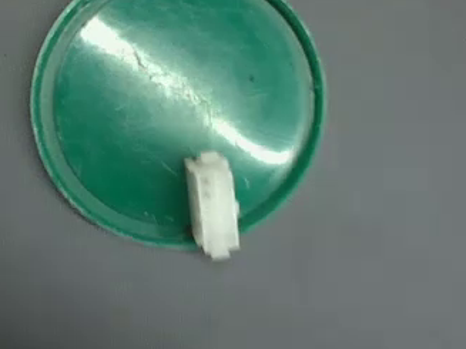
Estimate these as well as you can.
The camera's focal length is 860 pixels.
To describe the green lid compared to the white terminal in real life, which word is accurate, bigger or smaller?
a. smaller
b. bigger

b

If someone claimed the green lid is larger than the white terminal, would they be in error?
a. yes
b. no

b

